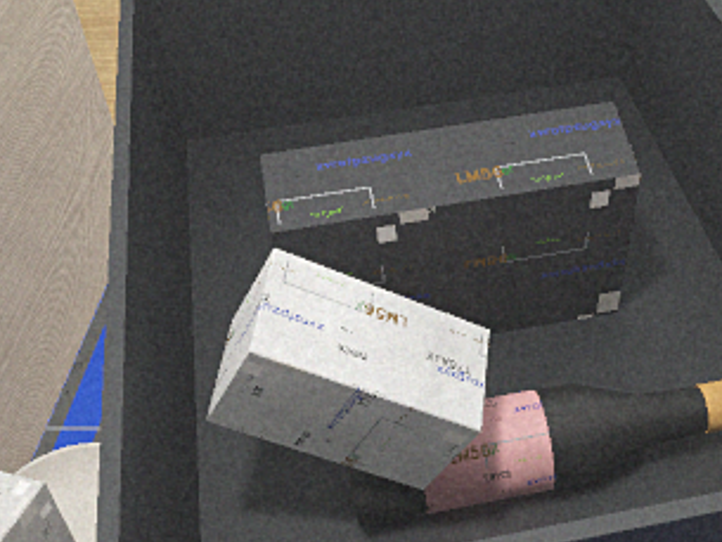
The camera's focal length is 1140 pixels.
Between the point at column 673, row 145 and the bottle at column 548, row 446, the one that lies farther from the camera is the point at column 673, row 145.
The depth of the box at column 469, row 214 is 26.5 inches.
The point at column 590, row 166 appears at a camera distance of 26.5 inches.
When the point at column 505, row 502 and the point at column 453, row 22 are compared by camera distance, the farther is the point at column 453, row 22.
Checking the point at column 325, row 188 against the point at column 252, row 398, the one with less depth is the point at column 252, row 398.
